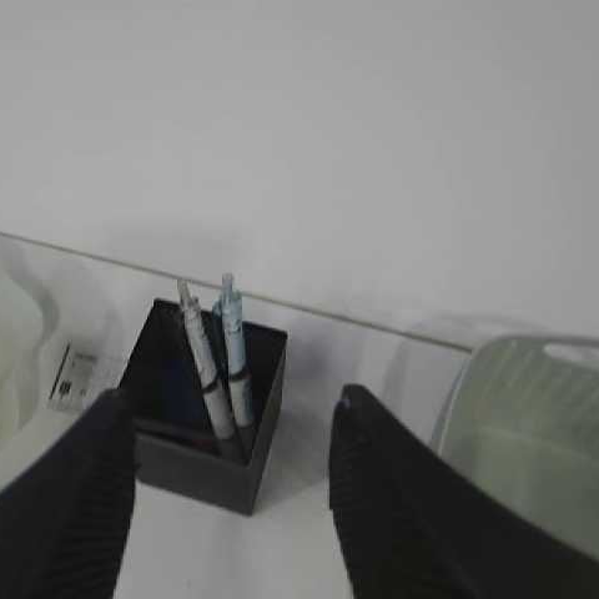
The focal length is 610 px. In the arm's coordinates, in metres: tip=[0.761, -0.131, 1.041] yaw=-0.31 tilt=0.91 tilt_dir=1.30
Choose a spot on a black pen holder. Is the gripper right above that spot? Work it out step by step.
Black pen holder: at (207, 461)
Going straight down, the gripper lands at: (242, 530)
Gap right in the picture ≈ -0.015 m
Gap up in the picture ≈ 0.021 m
Picture right, in the arm's axes = (cos(yaw), sin(yaw)) = (cos(-0.31), sin(-0.31)) = (0.952, -0.305)
Picture up, in the arm's axes = (-sin(yaw), cos(yaw)) = (0.305, 0.952)
Move = gap right × picture right + gap up × picture up = -0.015 × (0.952, -0.305) + 0.021 × (0.305, 0.952) = (-0.008, 0.025) m
New position = tip + move = (0.761, -0.131) + (-0.008, 0.025) = (0.753, -0.106) m
Length of the move = √((-0.008)² + 0.025²) = 0.026 m
Lined up (within 0.02 m)? 0.026 ≥ 0.02, so no
